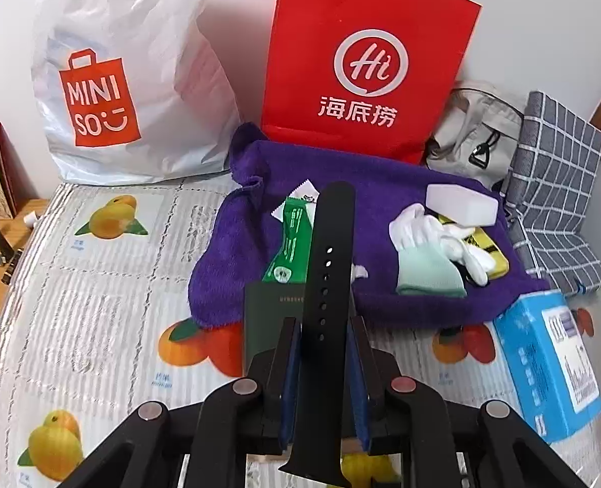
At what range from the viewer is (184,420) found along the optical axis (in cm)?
7.1

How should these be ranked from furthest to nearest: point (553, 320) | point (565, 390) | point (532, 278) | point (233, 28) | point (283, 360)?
point (233, 28) → point (532, 278) → point (553, 320) → point (565, 390) → point (283, 360)

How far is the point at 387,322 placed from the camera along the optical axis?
250mm

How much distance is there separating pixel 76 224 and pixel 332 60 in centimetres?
33.8

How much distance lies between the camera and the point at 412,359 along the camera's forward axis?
0.26m

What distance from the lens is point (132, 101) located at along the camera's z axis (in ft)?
0.75

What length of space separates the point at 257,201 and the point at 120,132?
160 millimetres

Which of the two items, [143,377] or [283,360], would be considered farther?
[143,377]

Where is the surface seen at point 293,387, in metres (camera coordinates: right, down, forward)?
(-0.003, 0.044, 0.089)

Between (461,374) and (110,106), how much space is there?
0.41m

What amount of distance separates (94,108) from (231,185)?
186 mm

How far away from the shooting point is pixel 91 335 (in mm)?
219

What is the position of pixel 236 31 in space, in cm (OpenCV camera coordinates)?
(-9.1, -28.8, 34.5)

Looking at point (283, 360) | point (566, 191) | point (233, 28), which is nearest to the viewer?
point (283, 360)

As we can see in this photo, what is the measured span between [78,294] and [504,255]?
47.6cm

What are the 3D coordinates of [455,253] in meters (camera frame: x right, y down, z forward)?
(0.155, 0.010, 0.285)

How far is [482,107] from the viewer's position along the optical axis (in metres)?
0.35

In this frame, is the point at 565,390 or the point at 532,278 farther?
the point at 532,278

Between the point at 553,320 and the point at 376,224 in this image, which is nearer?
the point at 553,320

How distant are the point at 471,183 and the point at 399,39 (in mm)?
232

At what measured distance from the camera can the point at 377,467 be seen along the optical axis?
19.1 centimetres

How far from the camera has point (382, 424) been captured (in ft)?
0.22

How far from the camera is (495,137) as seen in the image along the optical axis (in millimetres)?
372
